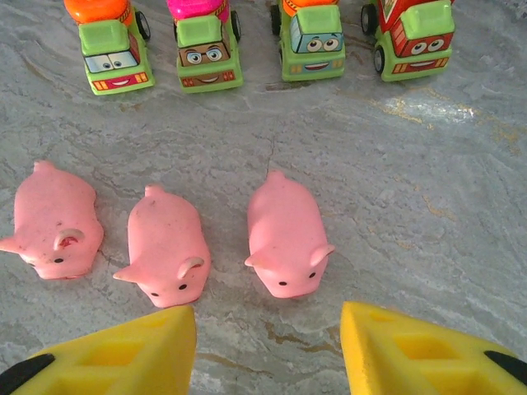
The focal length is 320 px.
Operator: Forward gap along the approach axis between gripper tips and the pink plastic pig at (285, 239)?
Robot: Approximately 3.1 cm.
